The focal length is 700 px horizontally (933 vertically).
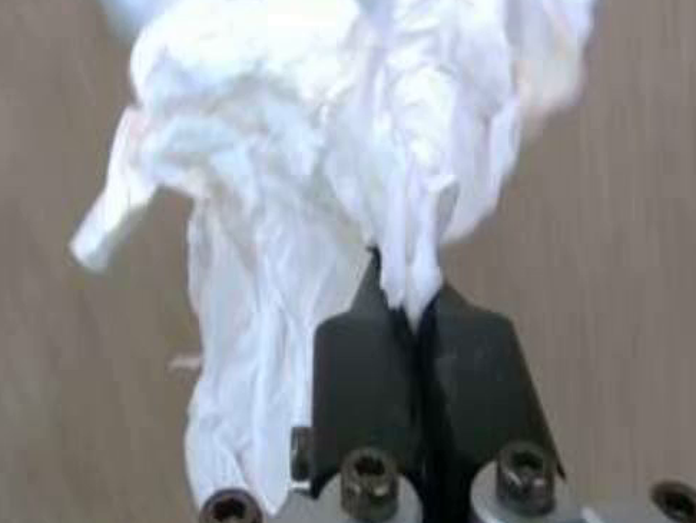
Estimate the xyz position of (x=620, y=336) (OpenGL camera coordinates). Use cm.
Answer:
(9.9, -2.0, -25.4)

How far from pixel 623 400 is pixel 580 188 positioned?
68 mm

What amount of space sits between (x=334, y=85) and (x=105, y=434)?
202mm

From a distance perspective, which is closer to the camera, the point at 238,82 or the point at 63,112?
the point at 238,82

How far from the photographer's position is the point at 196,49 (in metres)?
0.137

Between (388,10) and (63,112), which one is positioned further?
(63,112)

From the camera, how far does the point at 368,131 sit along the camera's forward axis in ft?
0.420

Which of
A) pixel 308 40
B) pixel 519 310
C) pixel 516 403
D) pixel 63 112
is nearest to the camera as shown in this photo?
pixel 516 403

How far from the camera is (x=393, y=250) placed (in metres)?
0.125

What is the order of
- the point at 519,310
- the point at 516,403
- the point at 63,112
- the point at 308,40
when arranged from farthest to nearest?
the point at 63,112 → the point at 519,310 → the point at 308,40 → the point at 516,403

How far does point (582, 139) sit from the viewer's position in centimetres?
28.7

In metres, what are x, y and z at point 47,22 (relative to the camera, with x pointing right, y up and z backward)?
(-0.167, 0.099, -0.389)

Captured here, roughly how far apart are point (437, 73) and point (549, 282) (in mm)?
152

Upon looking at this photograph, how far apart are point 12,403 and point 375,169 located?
0.242 meters

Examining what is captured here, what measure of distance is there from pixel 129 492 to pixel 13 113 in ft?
0.603

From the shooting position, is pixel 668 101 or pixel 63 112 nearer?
pixel 668 101

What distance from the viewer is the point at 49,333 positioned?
314 mm

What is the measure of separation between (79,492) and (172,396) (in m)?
0.047

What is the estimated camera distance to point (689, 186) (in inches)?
10.60

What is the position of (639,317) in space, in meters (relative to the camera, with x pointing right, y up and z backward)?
(0.106, -0.015, -0.255)

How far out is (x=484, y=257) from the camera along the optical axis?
0.910 ft

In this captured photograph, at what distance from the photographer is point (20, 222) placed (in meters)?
0.342

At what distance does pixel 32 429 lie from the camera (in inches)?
11.73
